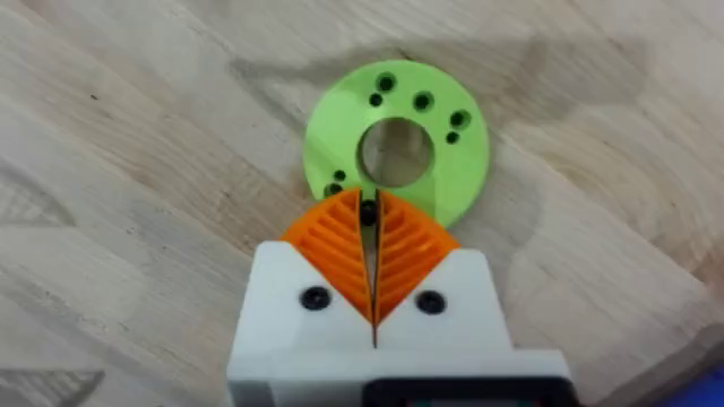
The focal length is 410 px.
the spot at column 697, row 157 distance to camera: 22 centimetres
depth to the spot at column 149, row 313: 24 centimetres
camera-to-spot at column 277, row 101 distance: 22 centimetres
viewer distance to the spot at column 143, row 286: 24 centimetres
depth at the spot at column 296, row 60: 21 centimetres
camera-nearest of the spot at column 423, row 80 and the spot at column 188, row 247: the spot at column 423, row 80
